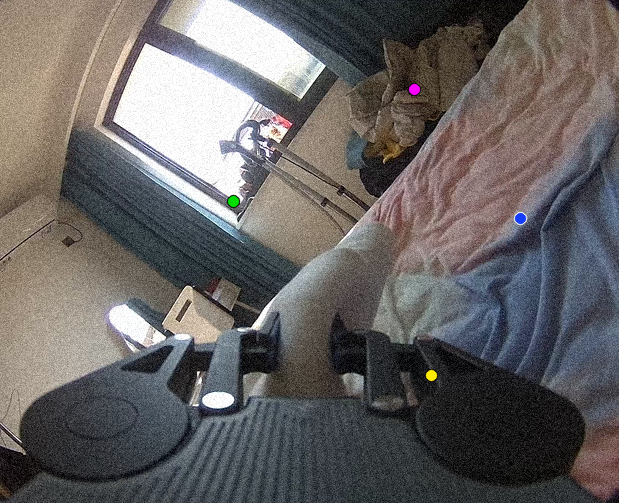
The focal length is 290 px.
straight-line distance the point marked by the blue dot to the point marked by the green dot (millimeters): 1963
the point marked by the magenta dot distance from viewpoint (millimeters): 932
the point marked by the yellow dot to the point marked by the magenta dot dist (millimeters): 1151
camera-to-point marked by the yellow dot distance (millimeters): 65
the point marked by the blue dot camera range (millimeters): 218
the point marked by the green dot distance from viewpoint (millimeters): 2020
